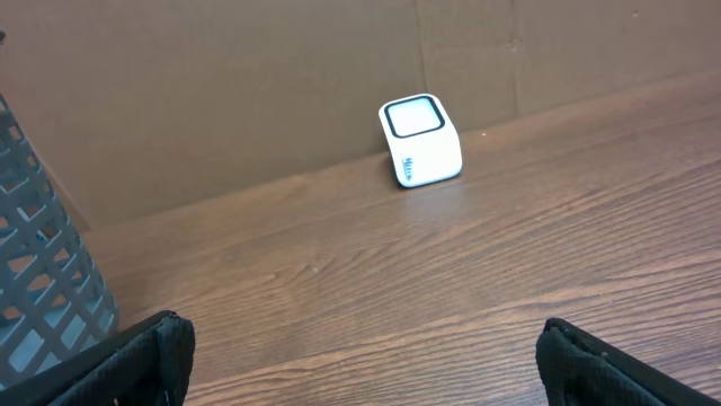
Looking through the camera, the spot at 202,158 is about 0.624 m away.
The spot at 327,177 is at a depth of 0.592 m.
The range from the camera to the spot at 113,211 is 0.660 m.
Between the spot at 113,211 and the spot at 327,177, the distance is 0.406 m.
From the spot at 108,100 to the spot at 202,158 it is 0.159 m.
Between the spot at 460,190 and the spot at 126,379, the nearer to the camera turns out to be the spot at 126,379.
